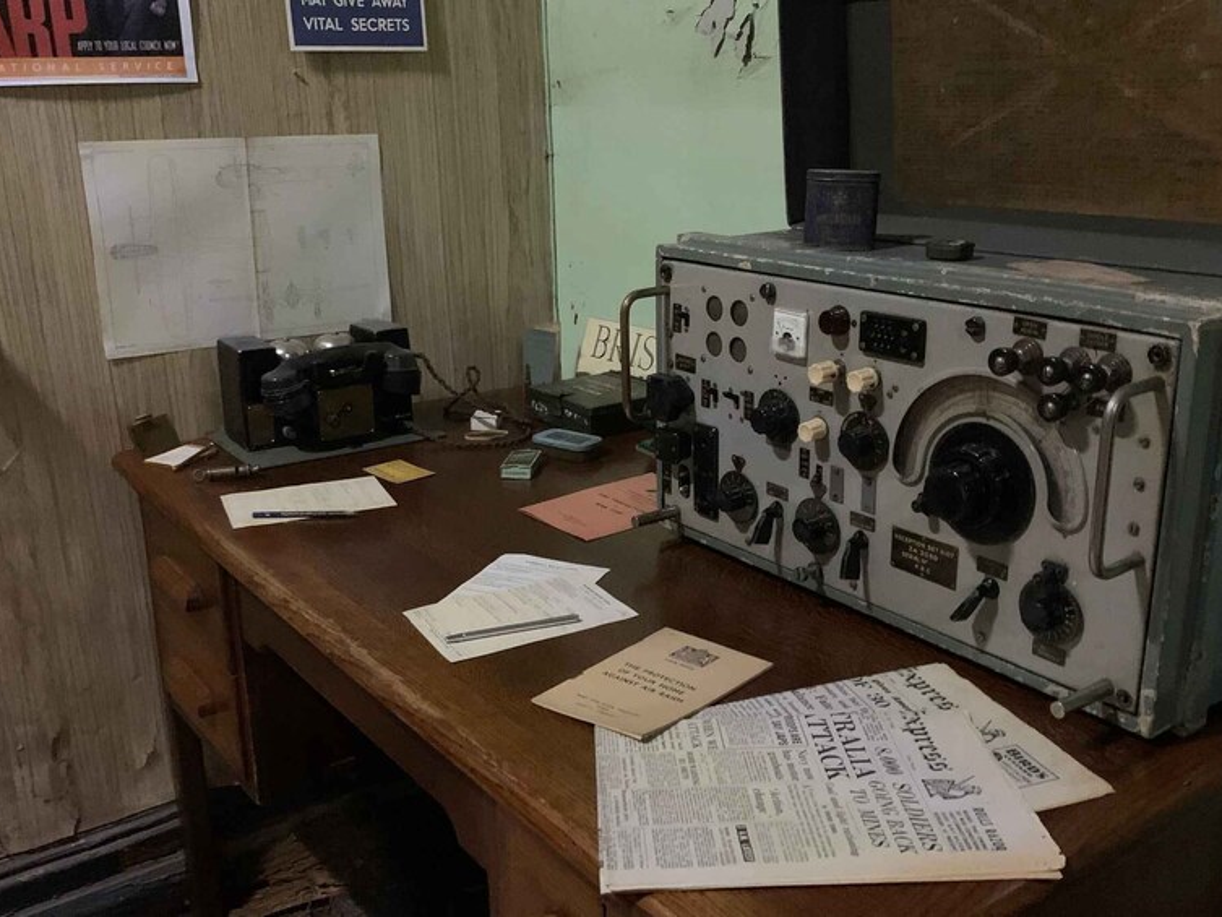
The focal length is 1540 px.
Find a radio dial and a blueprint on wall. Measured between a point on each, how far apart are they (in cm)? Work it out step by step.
Radio dial: at (979, 484), depth ~ 133.2 cm
Blueprint on wall: at (232, 241), depth ~ 227.6 cm
Gap in the image plane ~ 94.9 cm
Depth gap = 227.6 - 133.2 = 94.4 cm
Total distance = sqrt(gap in the image plane**2 + depth gap**2) = sqrt(94.9**2 + 94.4**2) = 133.9 cm
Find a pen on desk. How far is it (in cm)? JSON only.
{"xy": [513, 627], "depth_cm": 152.3}
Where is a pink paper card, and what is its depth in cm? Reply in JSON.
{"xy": [598, 507], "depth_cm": 187.4}
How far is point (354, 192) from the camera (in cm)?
237.1
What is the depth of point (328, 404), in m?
2.128
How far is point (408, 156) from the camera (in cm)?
241.4
